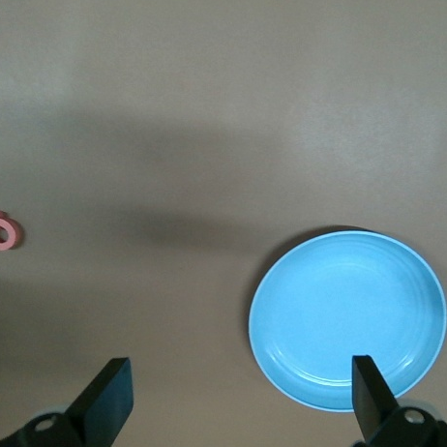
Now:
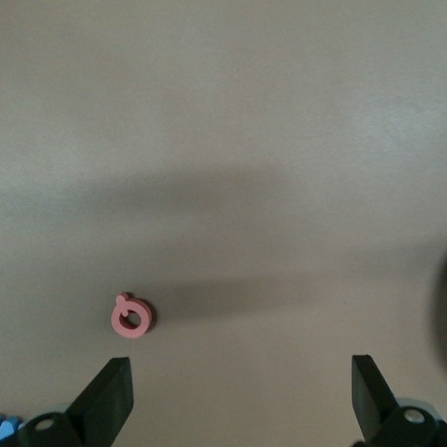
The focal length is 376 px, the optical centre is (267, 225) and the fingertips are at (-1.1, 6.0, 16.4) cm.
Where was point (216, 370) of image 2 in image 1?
[63, 294]
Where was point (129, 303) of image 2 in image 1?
[1, 220]
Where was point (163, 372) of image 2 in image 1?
[18, 284]
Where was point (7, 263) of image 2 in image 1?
out of view
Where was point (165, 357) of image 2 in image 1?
[23, 273]
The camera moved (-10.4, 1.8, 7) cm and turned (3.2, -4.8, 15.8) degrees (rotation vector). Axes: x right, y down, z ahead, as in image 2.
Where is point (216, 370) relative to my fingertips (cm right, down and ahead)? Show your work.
Match in image 1: (63, 294)
Lens distortion: small
With the camera's turn undone = (63, 294) rotated by (-3.2, 4.8, -15.8) degrees = (127, 360)
Parallax in x = 127 - 216 = -89 px
Pixels from centre = 127 - 267 = -140 px
Depth = (focal length * move right - pixels from centre * move ahead) / parallax = (376 * (-10.4) - (-140) * 7) / (-89) = (-3910.4 - (-980)) / (-89) = -2930.4 / (-89) = 32.9 cm
Right of the camera = (x - centre x) * depth / focal length = (216 - 267) * 32.9 / 376 = -4.5 cm
Down from the camera = (y - centre y) * depth / focal length = (370 - 225) * 32.9 / 376 = 12.7 cm
Offset = (right, down, depth) - fingertips = (-4.5, 12.7, 32.9) - (-1.1, 6.0, 16.4) = (-3.4, 6.7, 16.5) cm
Would closing now pinch that exact spot? no
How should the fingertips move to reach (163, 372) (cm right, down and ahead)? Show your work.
Match in image 1: (18, 284)
Lens distortion: small
With the camera's turn undone = (18, 284) rotated by (-3.2, 4.8, -15.8) degrees = (84, 362)
Parallax in x = 84 - 163 = -79 px
Pixels from centre = 84 - 267 = -183 px
Depth = (focal length * move right - pixels from centre * move ahead) / parallax = (376 * (-10.4) - (-183) * 7) / (-79) = (-3910.4 - (-1281)) / (-79) = -2629.4 / (-79) = 33.3 cm
Right of the camera = (x - centre x) * depth / focal length = (163 - 267) * 33.3 / 376 = -9.2 cm
Down from the camera = (y - centre y) * depth / focal length = (372 - 225) * 33.3 / 376 = 13.0 cm
Offset = (right, down, depth) - fingertips = (-9.2, 13.0, 33.3) - (-1.1, 6.0, 16.4) = (-8.1, 7.0, 16.9) cm
Would closing now pinch that exact spot? no
